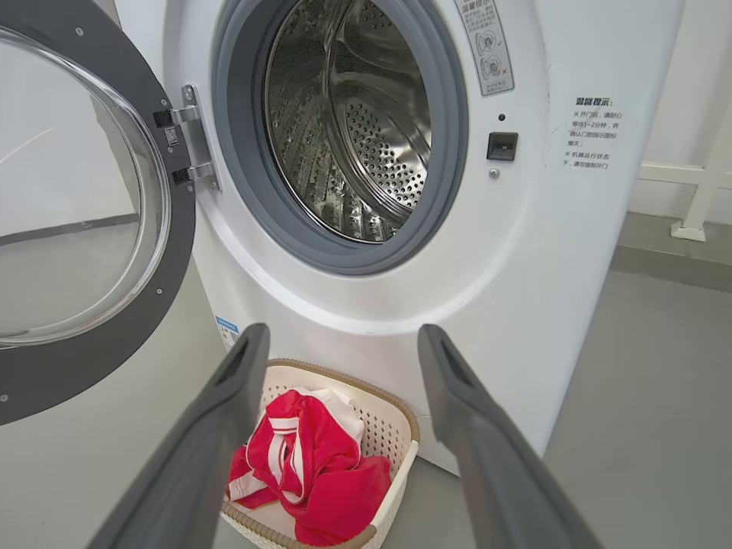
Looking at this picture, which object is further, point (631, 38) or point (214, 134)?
point (214, 134)

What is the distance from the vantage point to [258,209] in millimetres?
535

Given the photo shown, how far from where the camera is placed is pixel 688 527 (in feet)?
1.628

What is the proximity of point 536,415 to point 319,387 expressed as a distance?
310 millimetres

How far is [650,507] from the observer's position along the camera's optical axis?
0.522m

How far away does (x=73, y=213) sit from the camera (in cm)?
43.0

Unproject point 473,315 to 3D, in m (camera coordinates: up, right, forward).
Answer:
(-0.043, 0.112, 0.400)

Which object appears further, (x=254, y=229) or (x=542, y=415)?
(x=254, y=229)

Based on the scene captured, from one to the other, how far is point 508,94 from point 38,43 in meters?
0.469

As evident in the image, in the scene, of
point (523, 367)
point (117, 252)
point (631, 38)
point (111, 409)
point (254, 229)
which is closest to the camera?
point (631, 38)

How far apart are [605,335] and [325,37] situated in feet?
2.675

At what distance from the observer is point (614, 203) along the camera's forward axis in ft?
0.950

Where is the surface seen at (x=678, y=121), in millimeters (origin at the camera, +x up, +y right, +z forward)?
(381, 778, 964)

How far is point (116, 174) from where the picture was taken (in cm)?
45.4

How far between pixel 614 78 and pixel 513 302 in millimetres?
196

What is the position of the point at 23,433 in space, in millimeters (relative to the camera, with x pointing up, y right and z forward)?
(-314, -670, 656)

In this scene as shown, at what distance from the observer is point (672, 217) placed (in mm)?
1062

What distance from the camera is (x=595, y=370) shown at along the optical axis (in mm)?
753

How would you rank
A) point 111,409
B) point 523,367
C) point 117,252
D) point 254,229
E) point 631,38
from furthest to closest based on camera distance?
point 111,409, point 254,229, point 117,252, point 523,367, point 631,38

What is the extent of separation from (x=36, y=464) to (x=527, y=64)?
92.2 cm

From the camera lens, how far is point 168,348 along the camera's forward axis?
85.1 cm

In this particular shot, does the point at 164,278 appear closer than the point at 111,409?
Yes

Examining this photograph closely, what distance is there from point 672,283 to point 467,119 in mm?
939
